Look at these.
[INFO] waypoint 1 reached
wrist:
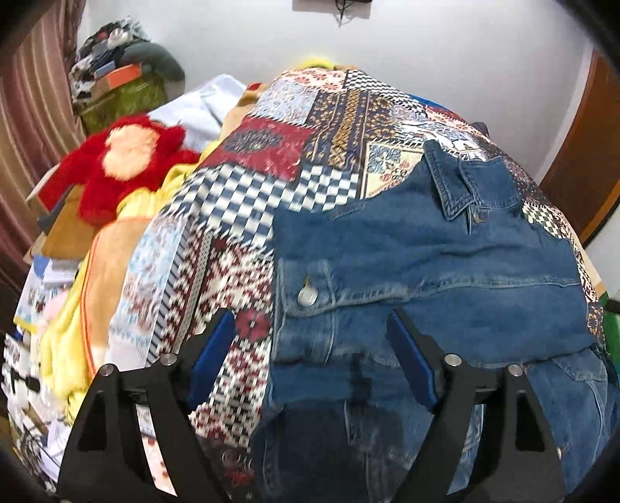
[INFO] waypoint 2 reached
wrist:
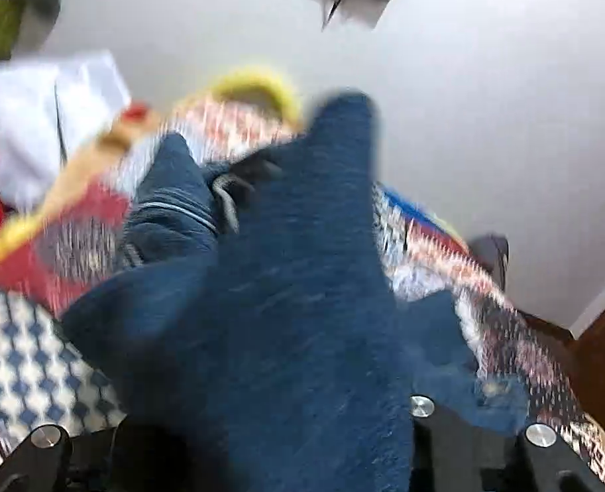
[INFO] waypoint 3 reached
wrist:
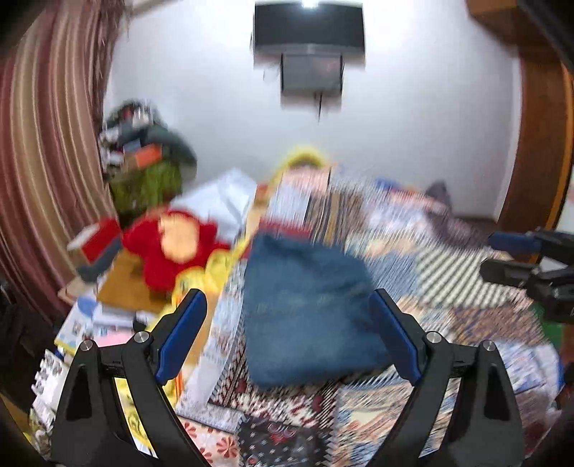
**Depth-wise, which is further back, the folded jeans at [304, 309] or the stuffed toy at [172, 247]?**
stuffed toy

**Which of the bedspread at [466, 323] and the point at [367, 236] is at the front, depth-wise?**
bedspread at [466, 323]

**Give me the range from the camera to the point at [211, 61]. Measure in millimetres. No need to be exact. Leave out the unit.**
1179

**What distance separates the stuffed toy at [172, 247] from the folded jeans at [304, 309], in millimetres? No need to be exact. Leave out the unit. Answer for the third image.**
380

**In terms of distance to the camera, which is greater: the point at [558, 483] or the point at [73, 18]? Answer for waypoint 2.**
point at [73, 18]

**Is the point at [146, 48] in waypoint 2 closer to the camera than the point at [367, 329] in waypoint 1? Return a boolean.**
false

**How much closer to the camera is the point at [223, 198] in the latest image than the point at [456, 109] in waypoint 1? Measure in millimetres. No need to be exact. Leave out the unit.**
267

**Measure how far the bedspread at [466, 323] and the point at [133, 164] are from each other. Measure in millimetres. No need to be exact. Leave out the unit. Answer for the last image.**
1624

